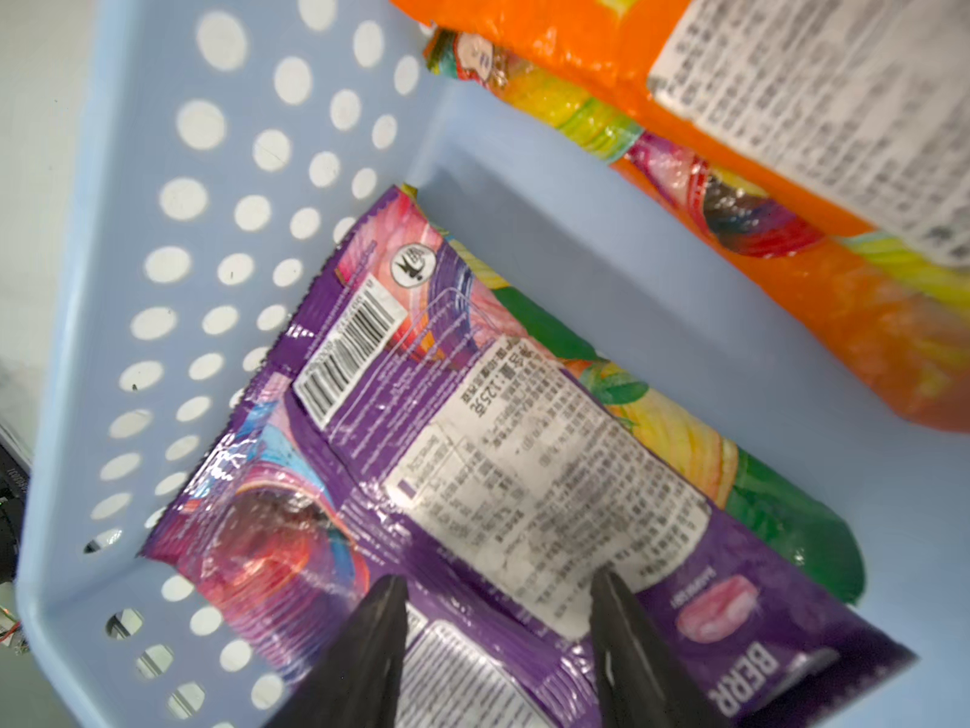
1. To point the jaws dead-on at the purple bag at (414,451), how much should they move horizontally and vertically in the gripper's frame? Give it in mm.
22 left, 24 up
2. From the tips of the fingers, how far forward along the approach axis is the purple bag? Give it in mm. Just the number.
20
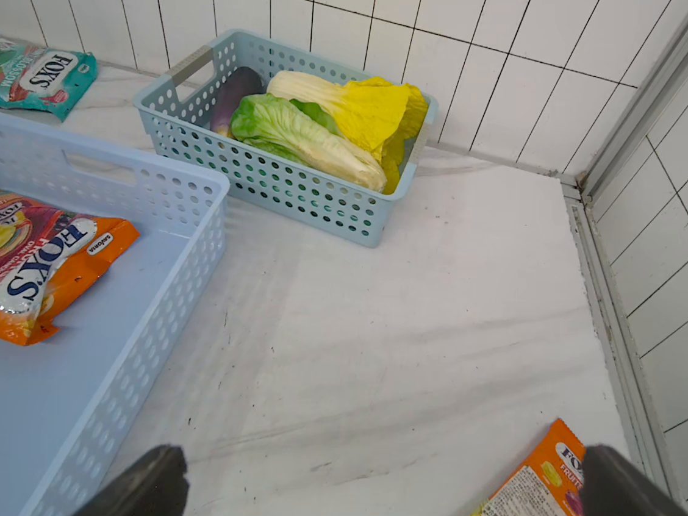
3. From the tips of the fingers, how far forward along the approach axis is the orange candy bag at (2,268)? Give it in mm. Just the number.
220
